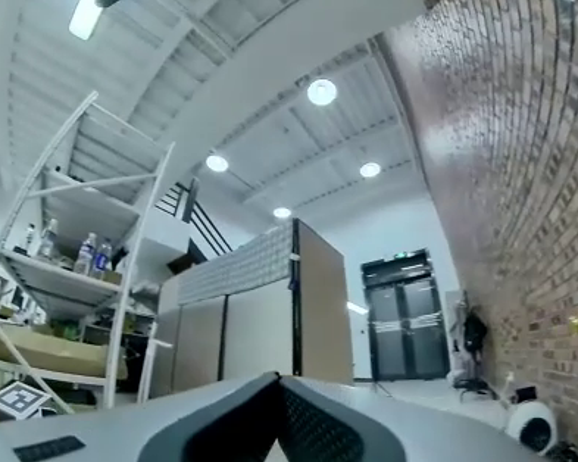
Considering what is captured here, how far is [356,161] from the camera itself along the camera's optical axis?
637.7 centimetres

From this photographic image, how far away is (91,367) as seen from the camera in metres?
0.61

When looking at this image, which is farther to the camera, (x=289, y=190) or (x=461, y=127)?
(x=289, y=190)

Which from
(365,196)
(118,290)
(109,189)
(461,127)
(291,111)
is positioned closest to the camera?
(118,290)

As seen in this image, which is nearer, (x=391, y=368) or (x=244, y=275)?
(x=244, y=275)

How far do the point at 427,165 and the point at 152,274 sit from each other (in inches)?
249.84

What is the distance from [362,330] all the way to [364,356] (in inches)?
26.52

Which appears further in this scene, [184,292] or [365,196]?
[365,196]

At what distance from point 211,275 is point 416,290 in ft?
16.54

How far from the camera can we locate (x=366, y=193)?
6.97m

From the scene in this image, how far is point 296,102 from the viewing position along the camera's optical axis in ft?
16.02

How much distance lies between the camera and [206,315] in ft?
6.97

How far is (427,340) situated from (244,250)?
4977mm

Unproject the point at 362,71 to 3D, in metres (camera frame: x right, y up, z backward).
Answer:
(1.570, 3.447, -4.246)

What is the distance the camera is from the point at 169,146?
130.0 cm

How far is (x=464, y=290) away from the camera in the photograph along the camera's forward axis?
2.75 m

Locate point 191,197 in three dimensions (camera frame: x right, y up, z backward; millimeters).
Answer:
(-2068, 746, -4547)

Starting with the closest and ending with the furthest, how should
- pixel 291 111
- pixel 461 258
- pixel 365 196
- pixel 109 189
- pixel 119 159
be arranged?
pixel 119 159 → pixel 109 189 → pixel 461 258 → pixel 291 111 → pixel 365 196

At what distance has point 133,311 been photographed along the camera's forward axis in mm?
3575

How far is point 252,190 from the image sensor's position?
747.1 cm

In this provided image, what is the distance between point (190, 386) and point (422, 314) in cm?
523.5

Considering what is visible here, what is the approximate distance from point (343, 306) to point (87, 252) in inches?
77.42

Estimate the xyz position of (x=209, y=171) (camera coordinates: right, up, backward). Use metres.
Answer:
(-2.313, 1.795, -6.315)
